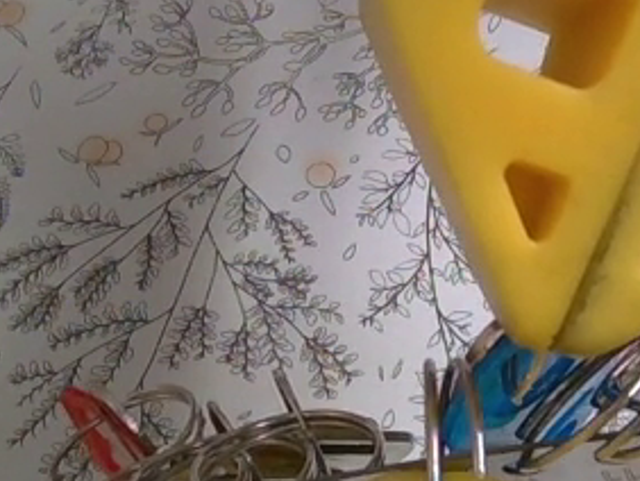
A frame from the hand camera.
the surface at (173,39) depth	11.7 in
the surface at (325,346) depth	9.5 in
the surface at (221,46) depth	11.6 in
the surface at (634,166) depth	2.5 in
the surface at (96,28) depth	11.9 in
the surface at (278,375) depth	9.2 in
